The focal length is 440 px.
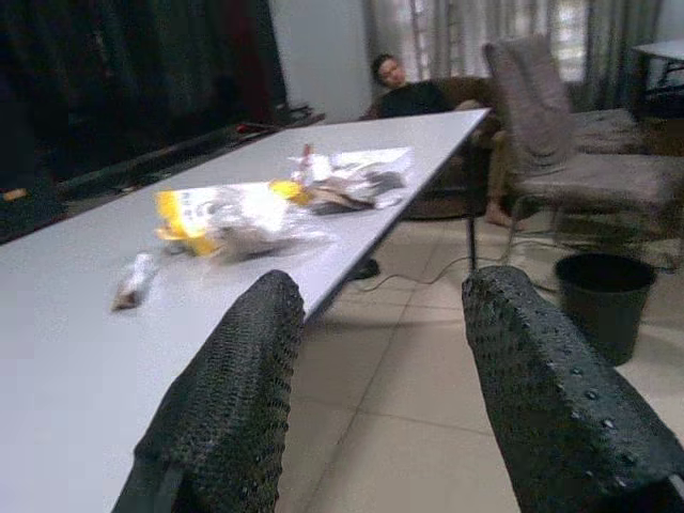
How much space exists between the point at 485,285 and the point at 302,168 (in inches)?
24.16

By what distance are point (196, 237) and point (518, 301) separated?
0.53 m

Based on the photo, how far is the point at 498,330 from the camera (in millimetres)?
80

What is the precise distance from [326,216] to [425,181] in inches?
7.32

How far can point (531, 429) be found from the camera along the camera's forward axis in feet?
0.22

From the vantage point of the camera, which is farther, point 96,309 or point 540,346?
point 96,309

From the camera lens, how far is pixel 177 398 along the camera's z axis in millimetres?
62

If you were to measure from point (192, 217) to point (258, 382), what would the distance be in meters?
0.58

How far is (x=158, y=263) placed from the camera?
0.56m

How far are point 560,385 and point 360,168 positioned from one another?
591 millimetres

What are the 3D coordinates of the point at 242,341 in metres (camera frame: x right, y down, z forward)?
(-0.017, 0.014, 0.070)

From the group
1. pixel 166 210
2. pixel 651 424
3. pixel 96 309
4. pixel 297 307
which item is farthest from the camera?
pixel 166 210

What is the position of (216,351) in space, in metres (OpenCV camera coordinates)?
(-0.020, 0.015, 0.069)

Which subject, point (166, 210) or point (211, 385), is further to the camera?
point (166, 210)

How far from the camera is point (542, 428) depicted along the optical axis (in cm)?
6.4

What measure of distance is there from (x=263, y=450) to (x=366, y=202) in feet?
1.86

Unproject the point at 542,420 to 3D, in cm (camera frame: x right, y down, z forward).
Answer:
(2.9, 2.4, 6.4)

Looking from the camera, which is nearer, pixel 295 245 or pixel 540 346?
pixel 540 346

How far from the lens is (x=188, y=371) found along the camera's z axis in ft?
0.23

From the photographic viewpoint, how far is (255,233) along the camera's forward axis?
0.51m

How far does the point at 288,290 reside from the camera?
90mm

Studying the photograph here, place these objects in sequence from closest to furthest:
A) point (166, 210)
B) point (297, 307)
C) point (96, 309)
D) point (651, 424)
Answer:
point (651, 424), point (297, 307), point (96, 309), point (166, 210)

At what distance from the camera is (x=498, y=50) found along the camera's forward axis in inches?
56.48
